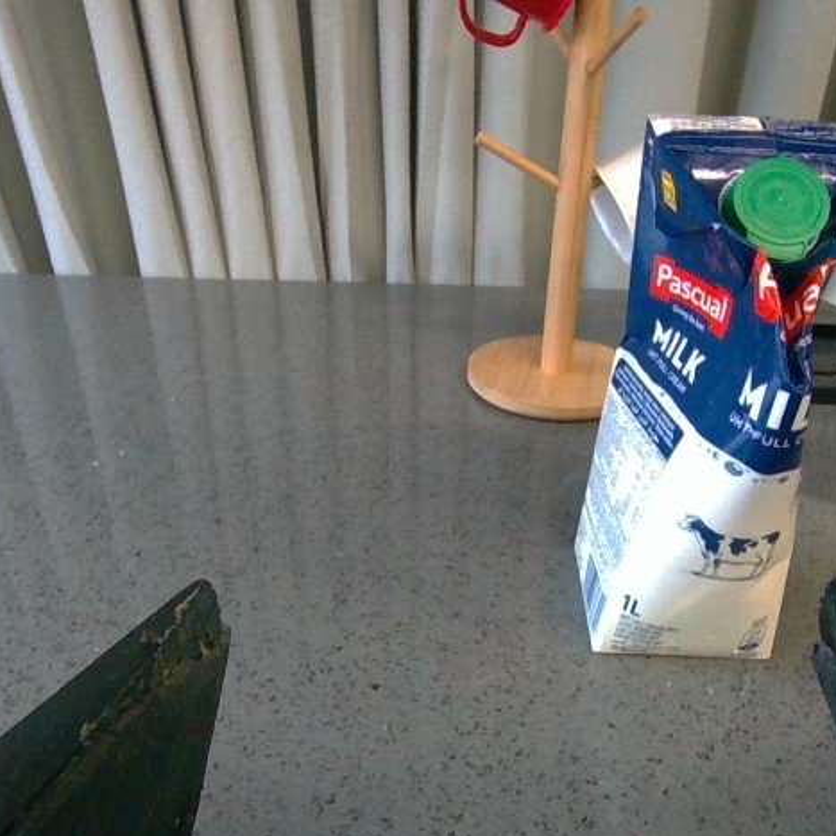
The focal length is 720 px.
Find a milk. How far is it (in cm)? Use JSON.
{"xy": [704, 414], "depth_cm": 23.7}
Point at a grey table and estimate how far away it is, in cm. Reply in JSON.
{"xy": [228, 468], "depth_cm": 41.7}
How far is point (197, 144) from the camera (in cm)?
66.4
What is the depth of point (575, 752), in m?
0.254
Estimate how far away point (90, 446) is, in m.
0.435
